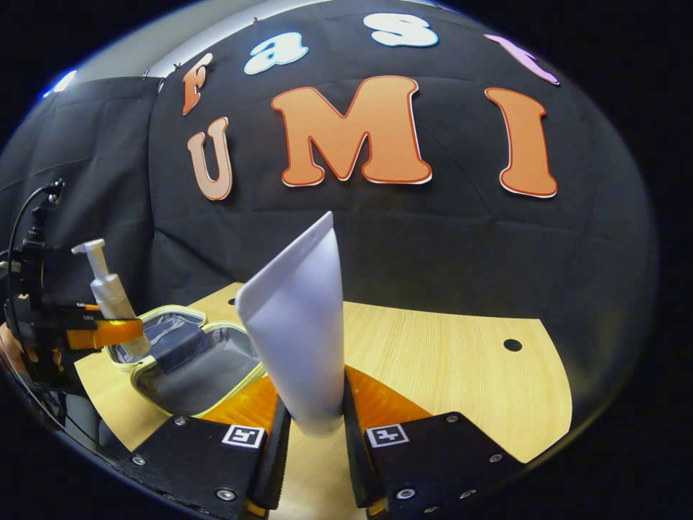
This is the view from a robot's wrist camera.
Operator: Find the distance between pixel (219, 326) and the camera. Use a full sentence.
Robot: From the lens, pixel (219, 326) is about 0.446 m away.
Operator: When you look at this photo, can you tell me which of the two, pixel (224, 194) or pixel (371, 147), is positioned farther away from the camera that took it? Use a full sentence.
Robot: Ranking pixel (224, 194) and pixel (371, 147) by depth, the farther comes out as pixel (224, 194).
Operator: How far away does pixel (326, 143) sit from the point where this was shot? Use a full sentence.
Robot: Relative to the camera, pixel (326, 143) sits at a depth of 0.458 m.
Operator: Determine the distance from pixel (208, 294) to pixel (219, 326). Use a full sentence.
Robot: The distance from pixel (208, 294) to pixel (219, 326) is 0.393 m.
Operator: Tell which is farther away: pixel (456, 203) or pixel (270, 297). Use a full sentence.
Robot: In this photo, of pixel (456, 203) and pixel (270, 297), the more distant one is pixel (456, 203).
Operator: Please tell me the depth of pixel (208, 294) as seen from the camera. Use a full sentence.
Robot: The photo places pixel (208, 294) at a depth of 0.761 m.
